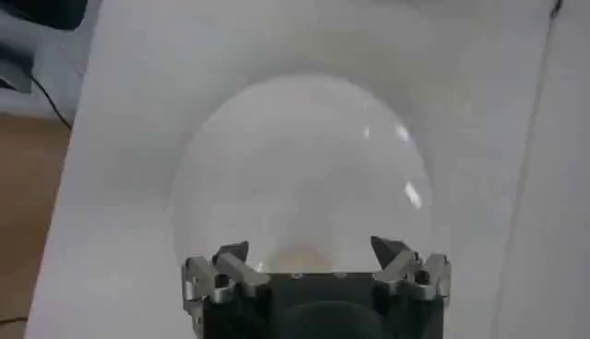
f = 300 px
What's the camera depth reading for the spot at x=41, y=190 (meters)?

Approximately 0.819 meters.

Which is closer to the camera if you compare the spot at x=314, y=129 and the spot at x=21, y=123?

The spot at x=314, y=129.

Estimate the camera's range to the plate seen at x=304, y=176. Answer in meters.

Approximately 0.357 meters.

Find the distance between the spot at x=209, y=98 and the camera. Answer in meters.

Approximately 0.333 meters.

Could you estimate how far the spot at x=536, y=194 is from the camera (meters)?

Approximately 0.451 meters.

